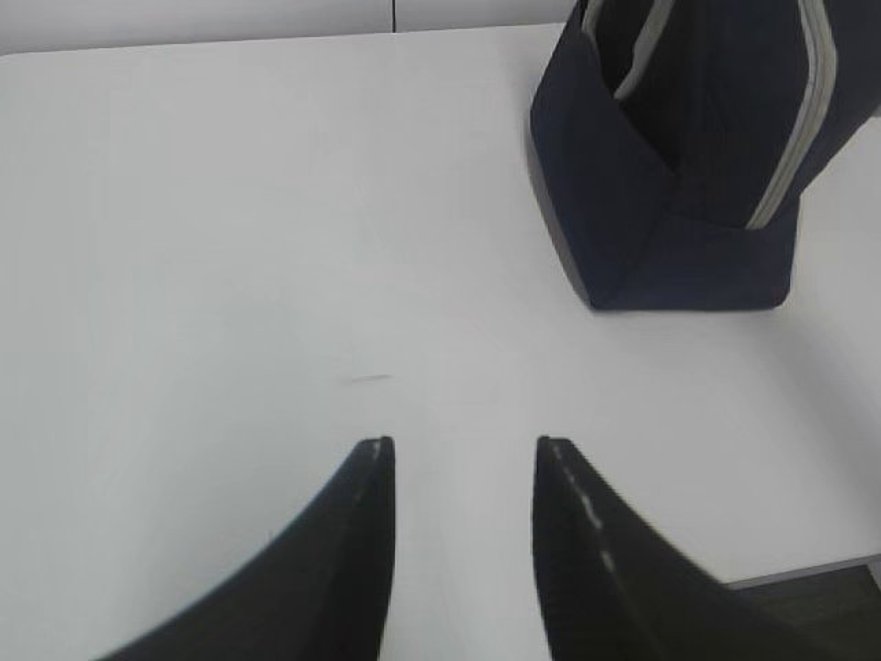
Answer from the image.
**Quick one: fingertip distance to the bag at [686, 117] in millimeters? No need to be exact. Digits only.**
306

